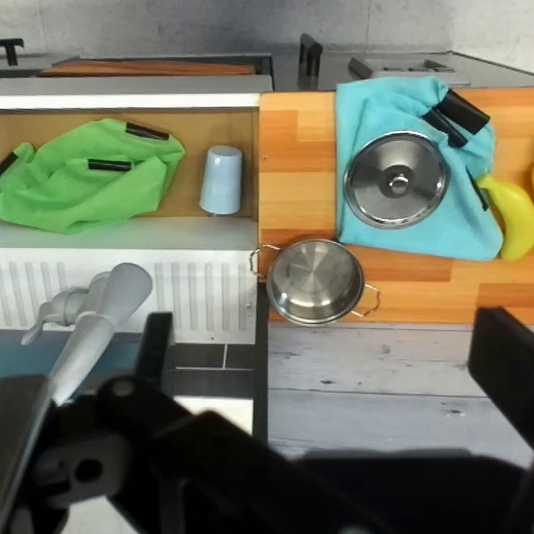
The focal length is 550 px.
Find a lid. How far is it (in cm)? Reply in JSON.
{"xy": [397, 173], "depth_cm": 52.8}
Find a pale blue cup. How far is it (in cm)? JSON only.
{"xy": [221, 191], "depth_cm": 61.8}
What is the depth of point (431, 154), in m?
0.517
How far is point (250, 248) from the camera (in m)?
0.594
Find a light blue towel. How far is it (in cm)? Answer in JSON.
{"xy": [384, 105], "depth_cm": 50.4}
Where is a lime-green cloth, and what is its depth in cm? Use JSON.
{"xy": [51, 195], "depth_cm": 64.3}
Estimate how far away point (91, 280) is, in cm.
61.7
